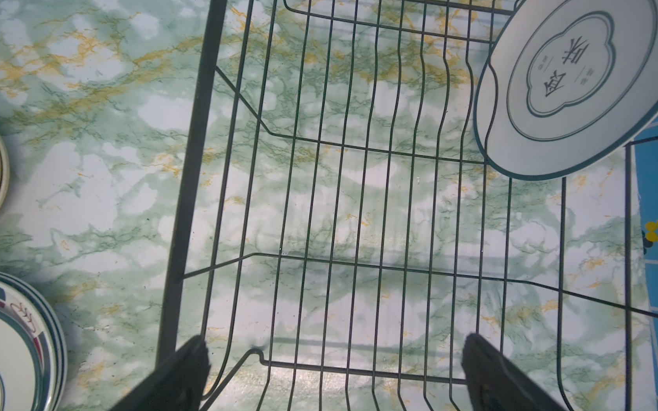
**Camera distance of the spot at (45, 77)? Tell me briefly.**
Looks like 28.4cm.

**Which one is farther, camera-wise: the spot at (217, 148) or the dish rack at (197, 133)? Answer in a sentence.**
That would be the spot at (217, 148).

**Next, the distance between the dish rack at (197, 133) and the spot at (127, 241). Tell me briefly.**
Best guess: 20.6cm.

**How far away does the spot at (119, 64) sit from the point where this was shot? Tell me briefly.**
Approximately 29.2cm.

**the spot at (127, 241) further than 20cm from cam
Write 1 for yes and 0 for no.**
1

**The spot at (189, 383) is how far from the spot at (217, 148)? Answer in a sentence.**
It's about 24.7cm.

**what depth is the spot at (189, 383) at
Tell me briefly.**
About 8.9cm.

